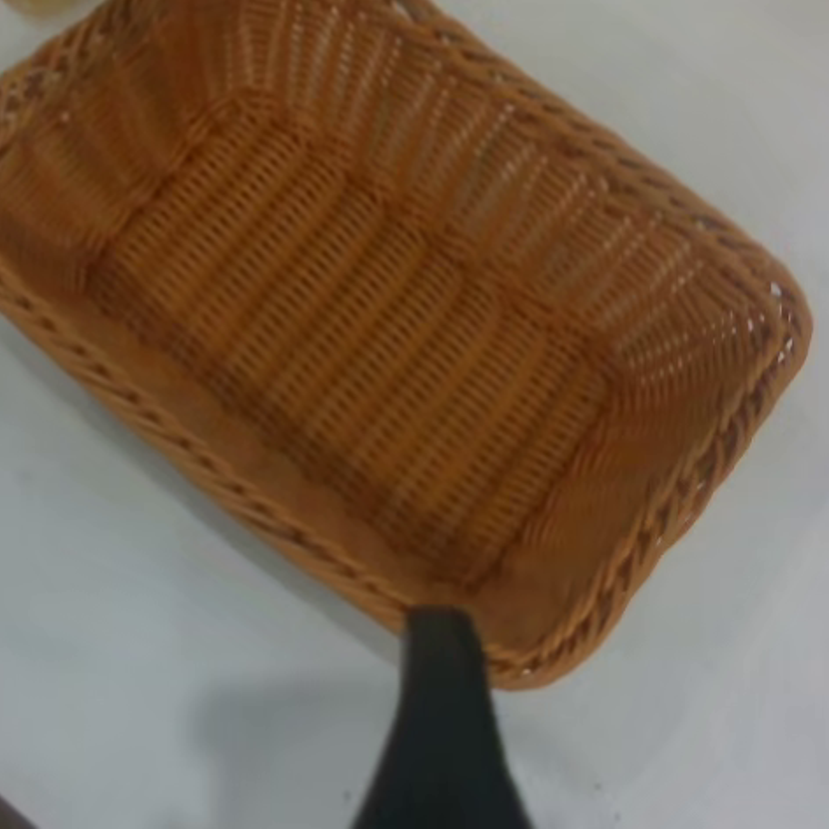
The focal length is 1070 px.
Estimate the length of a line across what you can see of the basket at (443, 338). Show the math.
Actual size ≈ 28.6 cm
Edges: (48, 43), (688, 524)
Apparent size = √((688 − 48)² + (524 − 43)²) = 801 px
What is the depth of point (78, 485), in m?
0.45
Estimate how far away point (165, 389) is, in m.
0.42
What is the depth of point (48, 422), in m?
0.46
